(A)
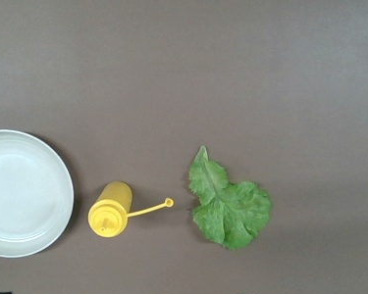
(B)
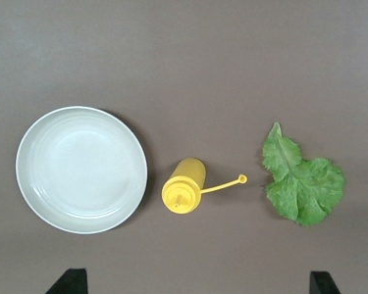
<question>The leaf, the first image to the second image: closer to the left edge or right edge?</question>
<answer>right edge</answer>
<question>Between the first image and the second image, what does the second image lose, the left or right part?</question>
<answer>right</answer>
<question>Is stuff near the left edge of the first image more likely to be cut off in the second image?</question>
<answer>no</answer>
